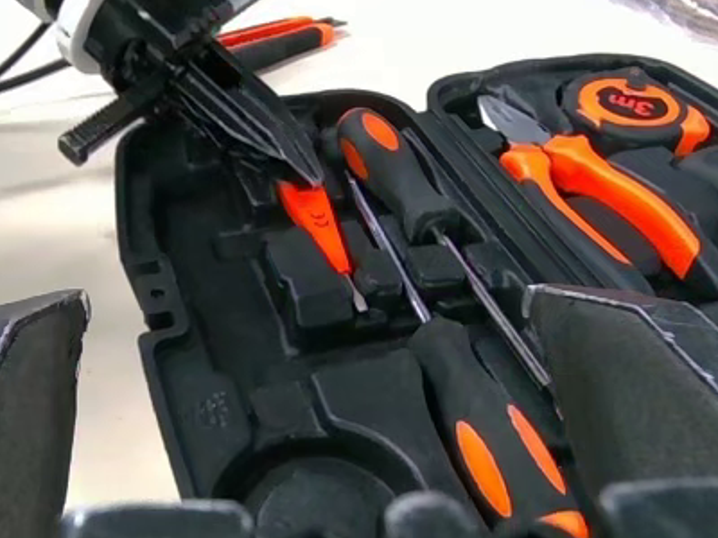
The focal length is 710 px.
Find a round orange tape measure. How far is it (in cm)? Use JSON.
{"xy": [621, 108], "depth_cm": 33.1}
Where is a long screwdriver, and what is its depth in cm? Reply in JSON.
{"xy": [379, 156], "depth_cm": 30.0}
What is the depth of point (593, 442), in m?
0.086
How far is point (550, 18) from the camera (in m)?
0.487
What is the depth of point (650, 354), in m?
0.072
